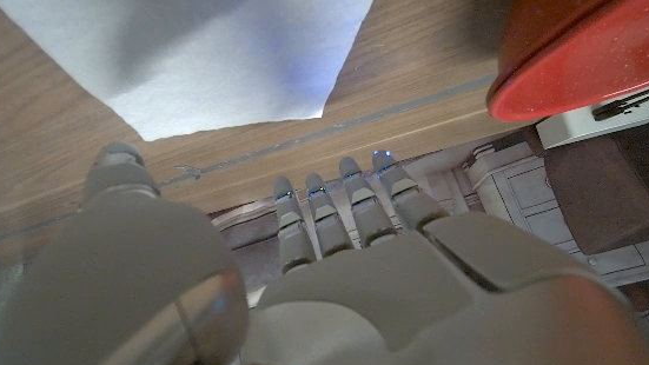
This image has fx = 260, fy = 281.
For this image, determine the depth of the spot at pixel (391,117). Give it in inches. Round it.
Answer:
Approximately 12 inches
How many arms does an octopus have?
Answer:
An octopus has eight arms.
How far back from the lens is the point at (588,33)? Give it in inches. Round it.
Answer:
Approximately 4 inches
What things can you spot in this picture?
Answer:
I can see a grey robotic hand, a white sheet that looks like paper or cloth, a shiny red object, and a wooden surface.
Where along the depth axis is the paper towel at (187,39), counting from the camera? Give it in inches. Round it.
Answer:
Approximately 5 inches
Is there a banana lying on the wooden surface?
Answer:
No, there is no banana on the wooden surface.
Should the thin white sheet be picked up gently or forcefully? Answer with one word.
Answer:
Gently
